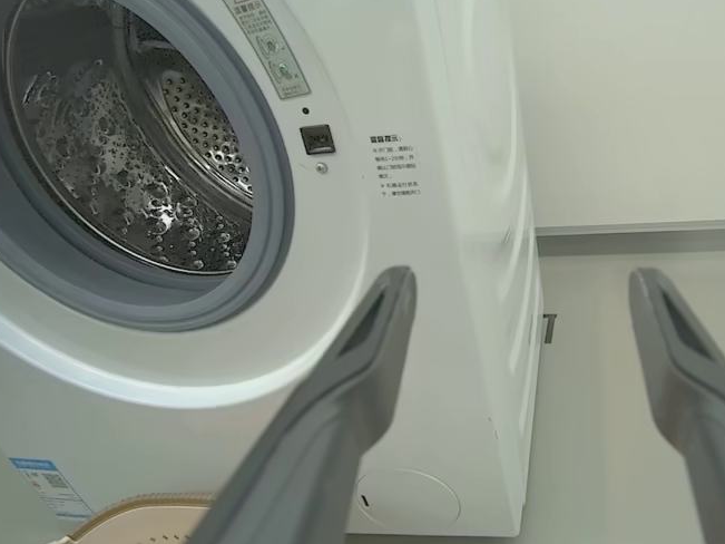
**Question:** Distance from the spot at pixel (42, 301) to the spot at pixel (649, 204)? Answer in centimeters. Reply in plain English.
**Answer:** The 3D distance between the spot at pixel (649, 204) and the spot at pixel (42, 301) comes to 86.4 centimeters.

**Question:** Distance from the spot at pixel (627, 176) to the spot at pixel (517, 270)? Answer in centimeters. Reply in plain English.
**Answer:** The 3D distance between the spot at pixel (517, 270) and the spot at pixel (627, 176) comes to 42.2 centimeters.

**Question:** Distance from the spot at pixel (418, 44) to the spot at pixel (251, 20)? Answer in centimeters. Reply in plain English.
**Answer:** The 3D distance between the spot at pixel (251, 20) and the spot at pixel (418, 44) comes to 11.5 centimeters.

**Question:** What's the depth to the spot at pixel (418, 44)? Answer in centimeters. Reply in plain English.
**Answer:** The depth of the spot at pixel (418, 44) is 33.2 centimeters.

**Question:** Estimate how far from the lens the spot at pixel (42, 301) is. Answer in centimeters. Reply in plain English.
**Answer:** The range from the camera to the spot at pixel (42, 301) is 57.7 centimeters.

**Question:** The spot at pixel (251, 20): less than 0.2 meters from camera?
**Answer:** nope

